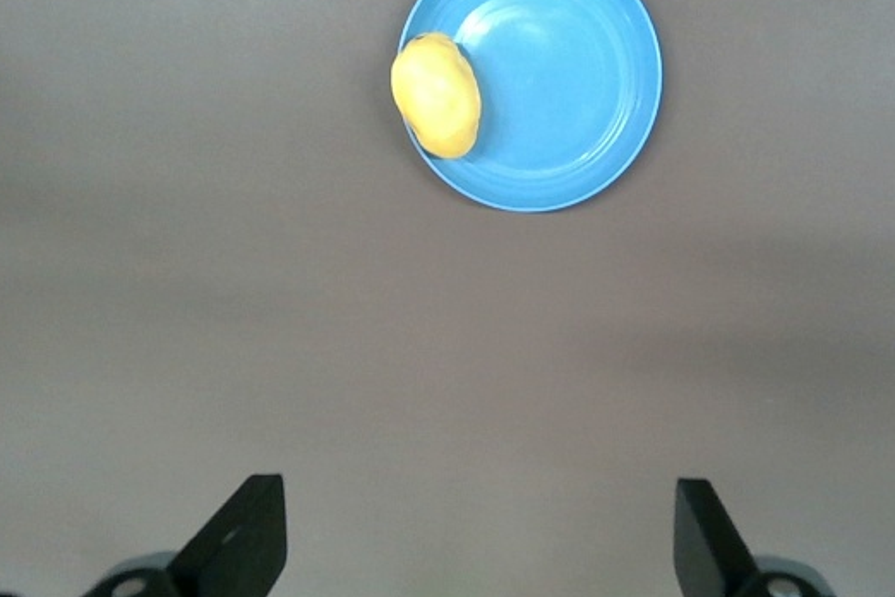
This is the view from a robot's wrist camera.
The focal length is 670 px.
Operator: For a two-finger grasp, how wide is the potato (cm)?
Robot: About 5.7 centimeters
Operator: Longest side of the potato — how long (cm)?
Robot: About 8.8 centimeters
